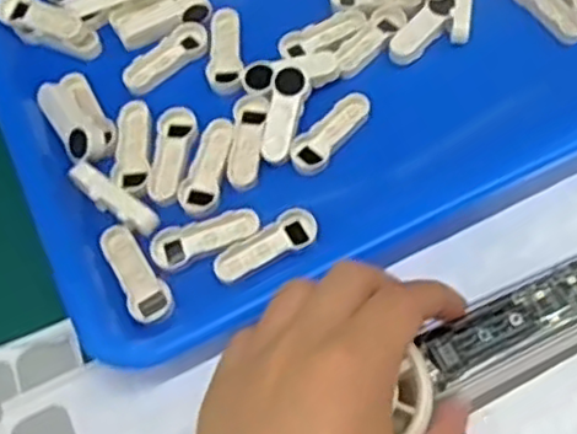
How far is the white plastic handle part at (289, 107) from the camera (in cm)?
39.0
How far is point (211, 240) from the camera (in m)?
0.362
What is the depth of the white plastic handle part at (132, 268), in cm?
36.0
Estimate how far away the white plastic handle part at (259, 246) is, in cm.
36.4
